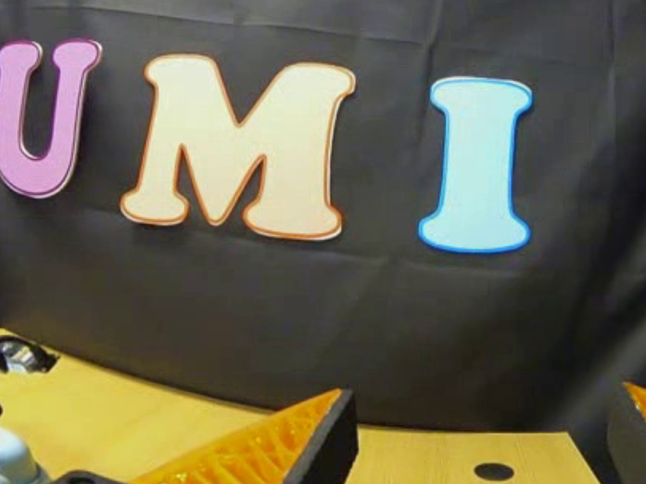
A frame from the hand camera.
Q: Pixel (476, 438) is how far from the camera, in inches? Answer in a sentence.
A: I'd say 28.3 inches.
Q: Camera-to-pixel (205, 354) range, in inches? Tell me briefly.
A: Approximately 31.4 inches.
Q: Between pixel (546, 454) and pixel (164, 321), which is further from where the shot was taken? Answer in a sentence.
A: Pixel (164, 321) lies farther out.
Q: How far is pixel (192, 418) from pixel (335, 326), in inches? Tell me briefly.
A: Just about 11.1 inches.
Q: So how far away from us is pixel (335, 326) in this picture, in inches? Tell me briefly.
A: About 29.9 inches from the camera.
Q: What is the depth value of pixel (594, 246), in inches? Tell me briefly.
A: Somewhere near 27.4 inches.
